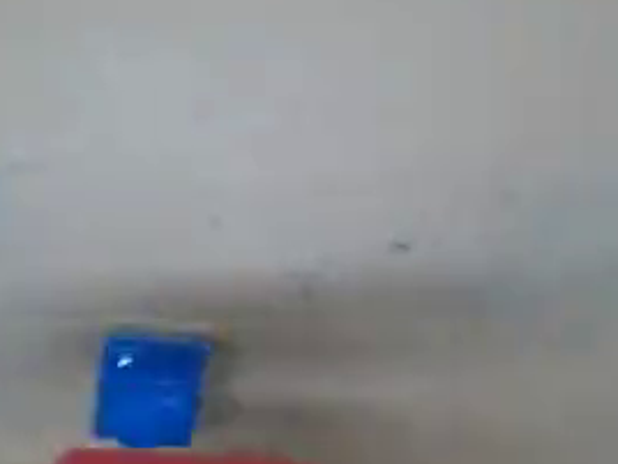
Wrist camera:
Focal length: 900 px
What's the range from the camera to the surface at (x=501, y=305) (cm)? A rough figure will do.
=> approximately 31 centimetres
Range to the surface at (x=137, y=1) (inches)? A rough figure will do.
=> approximately 12 inches
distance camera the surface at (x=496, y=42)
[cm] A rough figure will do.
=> approximately 31 centimetres
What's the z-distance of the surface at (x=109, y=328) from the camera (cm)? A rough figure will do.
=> approximately 30 centimetres
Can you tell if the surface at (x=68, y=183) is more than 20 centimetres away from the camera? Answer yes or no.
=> yes
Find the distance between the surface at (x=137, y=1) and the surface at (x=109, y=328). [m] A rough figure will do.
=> approximately 0.11 metres
